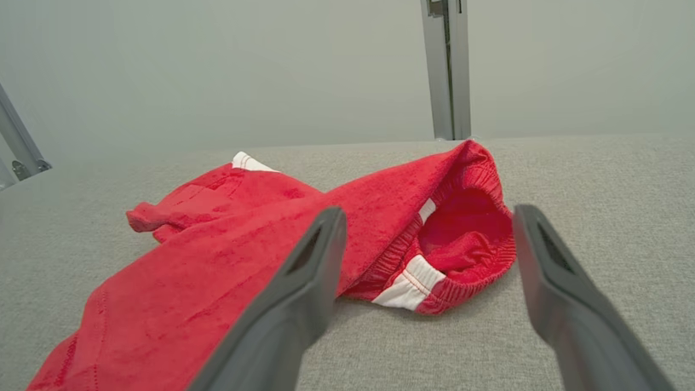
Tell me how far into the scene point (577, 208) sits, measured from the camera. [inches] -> Approximately 13.0 inches
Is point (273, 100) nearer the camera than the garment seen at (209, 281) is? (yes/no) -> No
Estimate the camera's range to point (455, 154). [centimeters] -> Approximately 28.3 centimeters
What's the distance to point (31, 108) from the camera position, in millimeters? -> Approximately 1070 millimeters
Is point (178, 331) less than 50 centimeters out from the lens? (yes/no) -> Yes
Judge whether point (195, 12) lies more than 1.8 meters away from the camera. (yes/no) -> No
